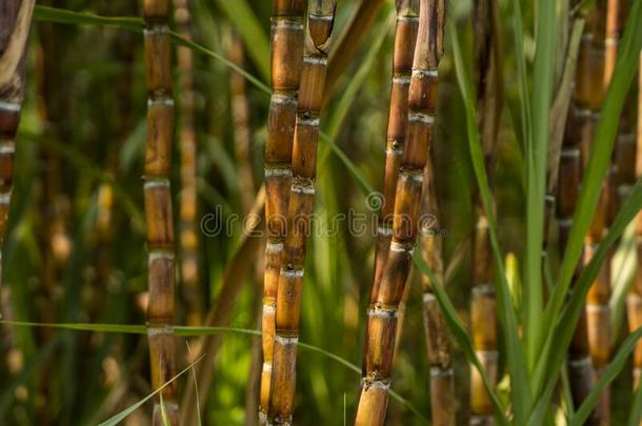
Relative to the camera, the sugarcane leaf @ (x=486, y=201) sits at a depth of 1.65 metres.
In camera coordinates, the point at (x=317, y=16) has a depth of 1.46 metres.
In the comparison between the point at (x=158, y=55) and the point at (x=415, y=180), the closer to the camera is the point at (x=415, y=180).
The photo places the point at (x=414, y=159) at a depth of 1.48 metres.
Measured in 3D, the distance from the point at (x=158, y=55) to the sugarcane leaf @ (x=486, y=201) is 0.46 metres.
